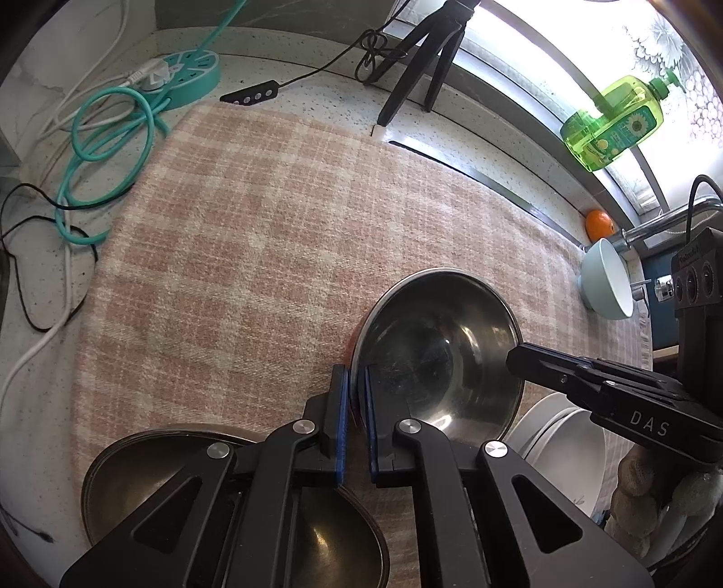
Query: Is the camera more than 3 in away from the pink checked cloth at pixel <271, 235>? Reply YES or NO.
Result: YES
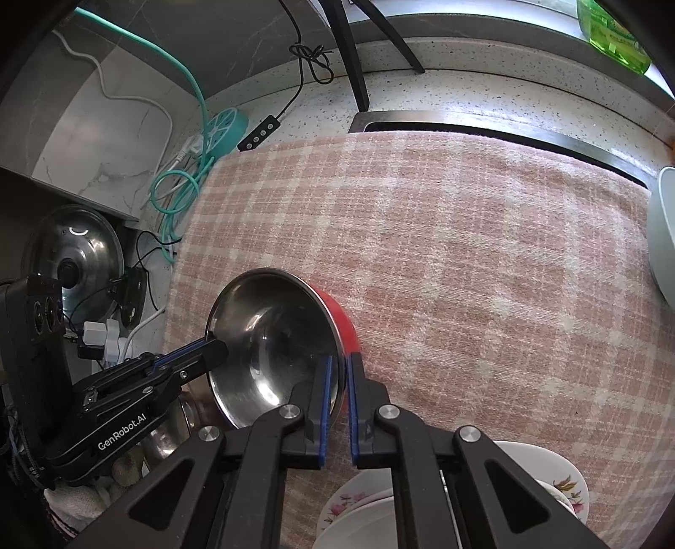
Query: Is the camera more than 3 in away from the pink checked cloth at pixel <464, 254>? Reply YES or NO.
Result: YES
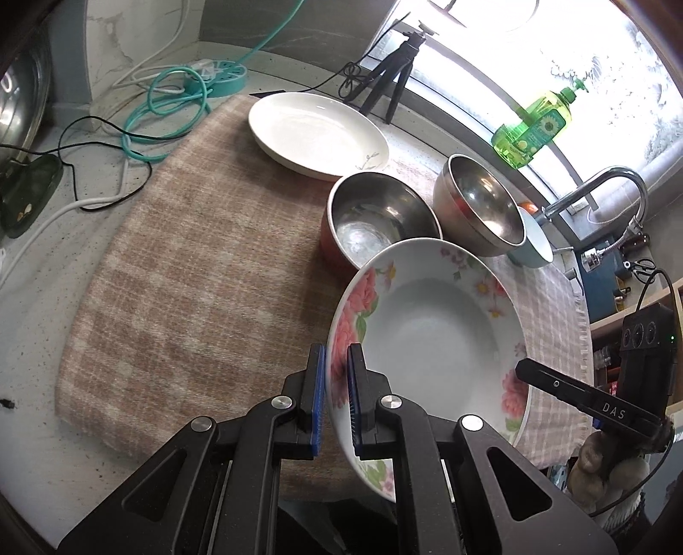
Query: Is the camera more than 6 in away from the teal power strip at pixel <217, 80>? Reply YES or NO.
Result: YES
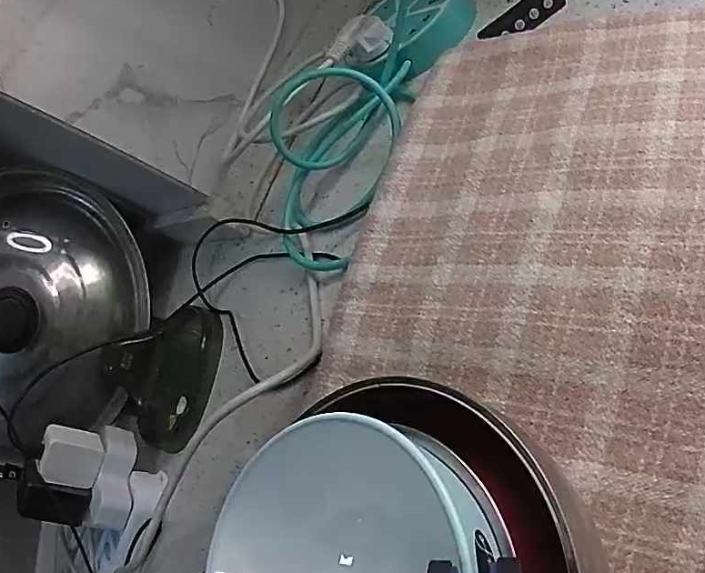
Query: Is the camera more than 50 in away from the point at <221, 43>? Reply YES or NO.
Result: NO
